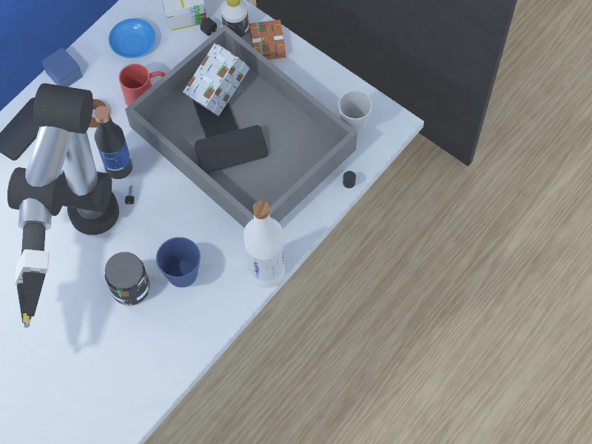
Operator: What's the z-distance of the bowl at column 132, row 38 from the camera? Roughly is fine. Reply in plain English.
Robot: From the lens, the bowl at column 132, row 38 is about 2.6 m away.
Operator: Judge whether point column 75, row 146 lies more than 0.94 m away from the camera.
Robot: Yes.
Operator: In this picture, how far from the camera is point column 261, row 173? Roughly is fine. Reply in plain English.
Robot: The camera sees point column 261, row 173 at a depth of 2.5 m.
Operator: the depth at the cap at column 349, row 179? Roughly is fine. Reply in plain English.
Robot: From the viewpoint of this photo, the cap at column 349, row 179 is 2.4 m away.
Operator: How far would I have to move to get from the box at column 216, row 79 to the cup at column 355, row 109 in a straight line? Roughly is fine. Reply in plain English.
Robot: Taking depth into account, the box at column 216, row 79 and the cup at column 355, row 109 are 0.3 m apart.
